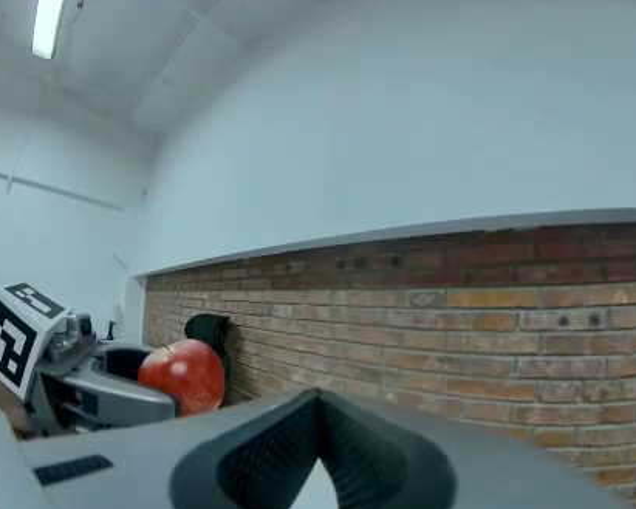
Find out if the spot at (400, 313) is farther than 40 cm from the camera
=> Yes.
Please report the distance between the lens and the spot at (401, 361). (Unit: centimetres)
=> Around 58.8 cm.
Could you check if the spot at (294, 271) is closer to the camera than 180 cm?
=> Yes.
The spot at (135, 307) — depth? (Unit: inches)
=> That's 77.0 in.
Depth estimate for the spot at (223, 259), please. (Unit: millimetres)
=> 1032 mm or so.
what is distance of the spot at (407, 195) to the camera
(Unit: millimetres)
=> The spot at (407, 195) sits about 546 mm away.
